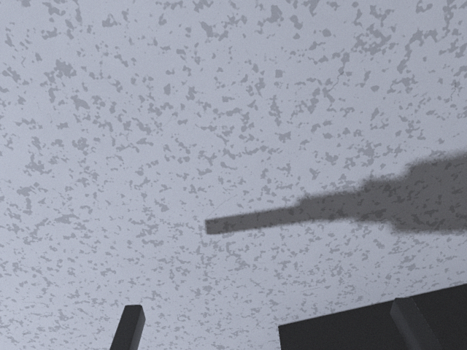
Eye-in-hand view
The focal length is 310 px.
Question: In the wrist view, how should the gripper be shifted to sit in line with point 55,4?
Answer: Just 0.08 meters to the left and 0.11 meters up.

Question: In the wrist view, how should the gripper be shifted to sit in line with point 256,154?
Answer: Just 0.00 meters to the left and 0.05 meters up.

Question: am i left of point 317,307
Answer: yes

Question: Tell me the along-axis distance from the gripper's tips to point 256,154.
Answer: 0.05 meters more.

